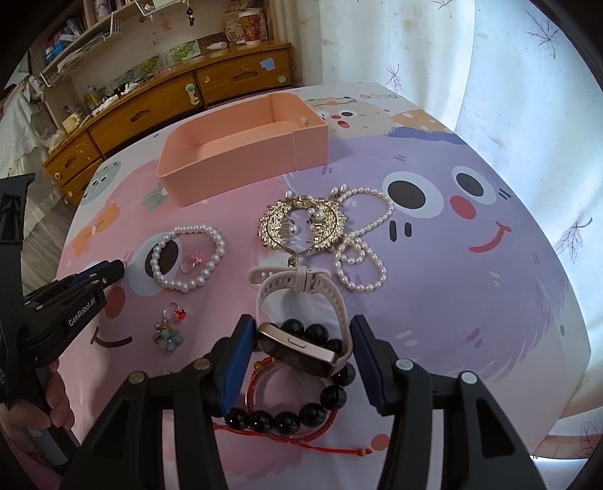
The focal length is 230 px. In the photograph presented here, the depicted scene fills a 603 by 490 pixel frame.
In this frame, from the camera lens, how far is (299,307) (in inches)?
6.26

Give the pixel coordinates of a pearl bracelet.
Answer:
(189,256)

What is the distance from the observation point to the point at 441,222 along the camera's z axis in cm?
18.7

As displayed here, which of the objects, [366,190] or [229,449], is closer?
[229,449]

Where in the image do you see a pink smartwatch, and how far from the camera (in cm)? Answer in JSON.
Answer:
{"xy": [302, 347], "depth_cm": 11.3}

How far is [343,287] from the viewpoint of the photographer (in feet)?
0.539

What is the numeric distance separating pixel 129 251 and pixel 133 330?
9.2cm

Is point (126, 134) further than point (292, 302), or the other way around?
point (126, 134)

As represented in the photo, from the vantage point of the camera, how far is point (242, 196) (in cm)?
21.8

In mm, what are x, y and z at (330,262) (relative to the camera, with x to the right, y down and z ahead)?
(21, 2, 175)

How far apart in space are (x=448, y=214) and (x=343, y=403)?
0.631 ft

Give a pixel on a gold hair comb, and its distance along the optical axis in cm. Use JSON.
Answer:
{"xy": [302, 226], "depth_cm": 19.4}

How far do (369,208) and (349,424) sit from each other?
0.175 meters

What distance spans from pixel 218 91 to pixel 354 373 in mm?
899

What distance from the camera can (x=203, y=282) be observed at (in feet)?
0.560

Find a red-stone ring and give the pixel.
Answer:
(177,311)

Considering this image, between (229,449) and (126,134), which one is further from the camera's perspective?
(126,134)

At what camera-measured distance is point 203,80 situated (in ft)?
1.843

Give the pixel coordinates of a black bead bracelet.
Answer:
(294, 418)

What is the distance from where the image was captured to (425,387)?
0.191 ft

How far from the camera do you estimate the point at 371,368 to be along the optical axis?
75 millimetres

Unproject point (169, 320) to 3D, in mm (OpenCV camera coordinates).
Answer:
(-107, 49, 159)
